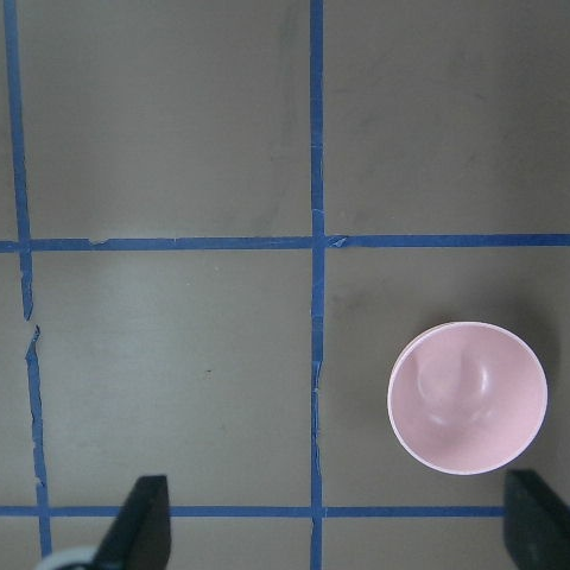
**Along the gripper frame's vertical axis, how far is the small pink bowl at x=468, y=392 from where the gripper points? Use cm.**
Down: 6.4 cm.

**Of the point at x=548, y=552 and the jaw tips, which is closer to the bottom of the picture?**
The point at x=548, y=552.

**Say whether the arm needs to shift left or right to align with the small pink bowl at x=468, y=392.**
Right.

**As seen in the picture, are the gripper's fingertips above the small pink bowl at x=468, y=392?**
No.

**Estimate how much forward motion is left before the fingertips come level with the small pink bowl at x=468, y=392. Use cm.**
30.5 cm.

